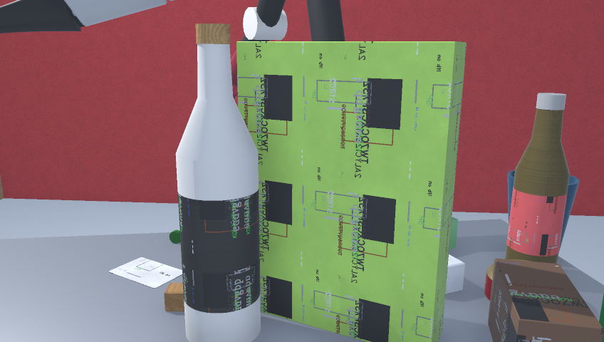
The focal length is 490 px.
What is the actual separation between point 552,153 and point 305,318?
0.340 m

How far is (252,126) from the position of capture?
494 millimetres

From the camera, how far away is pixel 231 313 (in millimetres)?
464

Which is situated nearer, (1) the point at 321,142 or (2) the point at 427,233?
(2) the point at 427,233

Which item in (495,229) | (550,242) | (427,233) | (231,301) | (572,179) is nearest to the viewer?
(427,233)

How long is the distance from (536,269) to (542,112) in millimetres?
197

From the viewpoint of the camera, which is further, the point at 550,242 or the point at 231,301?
the point at 550,242

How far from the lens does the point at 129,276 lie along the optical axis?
62.0 cm

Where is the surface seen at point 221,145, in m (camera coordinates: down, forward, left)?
(-0.022, 0.429, 0.070)

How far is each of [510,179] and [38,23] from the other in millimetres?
581

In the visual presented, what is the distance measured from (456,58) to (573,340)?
240 millimetres

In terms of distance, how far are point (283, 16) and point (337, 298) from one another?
642 mm

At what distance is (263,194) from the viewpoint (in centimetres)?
50.5

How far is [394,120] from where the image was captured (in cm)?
42.6

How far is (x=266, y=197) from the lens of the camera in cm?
50.4

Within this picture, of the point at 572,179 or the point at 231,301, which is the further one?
the point at 572,179

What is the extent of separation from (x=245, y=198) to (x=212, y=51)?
0.132m

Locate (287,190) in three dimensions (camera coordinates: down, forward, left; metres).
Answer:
(0.020, 0.491, 0.015)

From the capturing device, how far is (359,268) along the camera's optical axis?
0.472 metres

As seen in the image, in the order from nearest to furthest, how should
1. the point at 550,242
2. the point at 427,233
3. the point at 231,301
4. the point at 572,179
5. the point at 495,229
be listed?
the point at 427,233 → the point at 231,301 → the point at 550,242 → the point at 572,179 → the point at 495,229

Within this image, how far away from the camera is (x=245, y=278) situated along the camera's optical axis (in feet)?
1.524

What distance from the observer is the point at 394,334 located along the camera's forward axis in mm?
470

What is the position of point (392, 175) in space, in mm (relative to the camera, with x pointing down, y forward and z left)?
(4, 437, -80)
